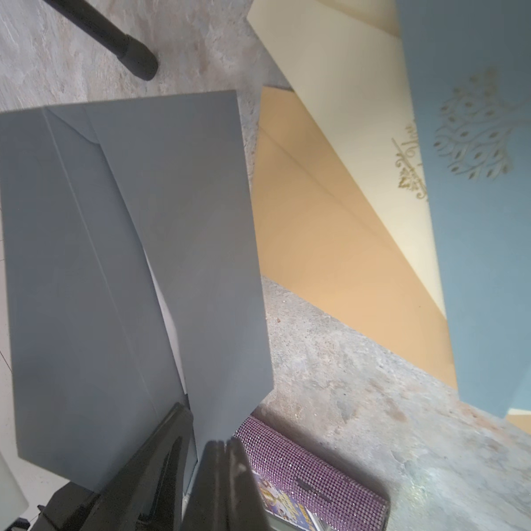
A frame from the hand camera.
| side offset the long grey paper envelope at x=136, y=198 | Left: 0.04 metres |
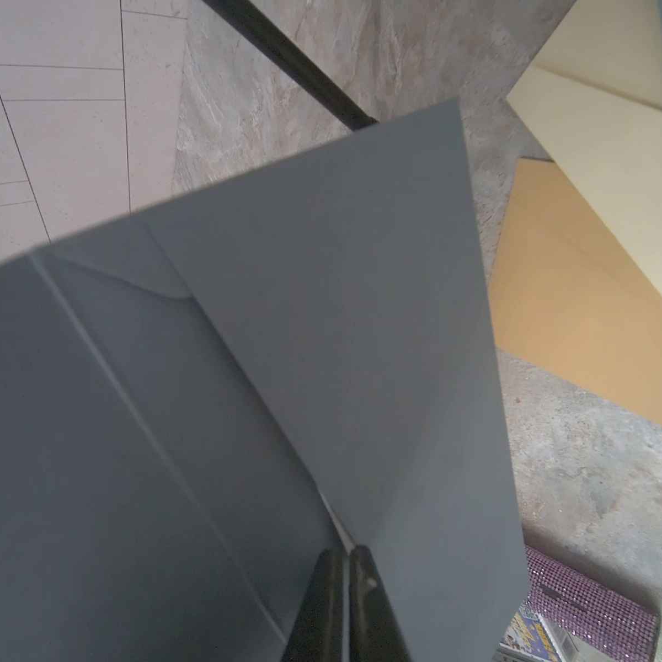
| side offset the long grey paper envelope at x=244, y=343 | Left: 0.02 metres |
